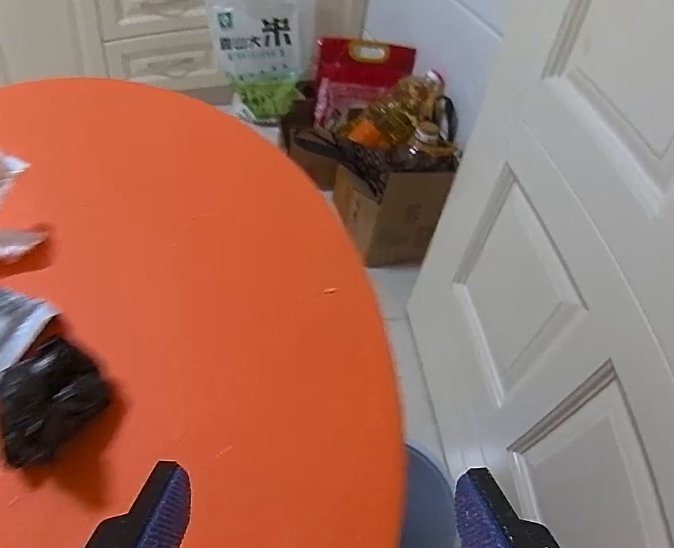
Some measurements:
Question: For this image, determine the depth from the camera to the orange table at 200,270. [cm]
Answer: Roughly 25 cm.

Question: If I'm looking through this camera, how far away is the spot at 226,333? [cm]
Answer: Roughly 22 cm.

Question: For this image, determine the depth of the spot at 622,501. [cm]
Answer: Roughly 44 cm.

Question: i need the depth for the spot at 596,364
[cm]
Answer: Roughly 50 cm.

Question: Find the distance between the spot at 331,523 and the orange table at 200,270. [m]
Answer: Roughly 0.14 m.

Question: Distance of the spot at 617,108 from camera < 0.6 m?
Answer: Yes.

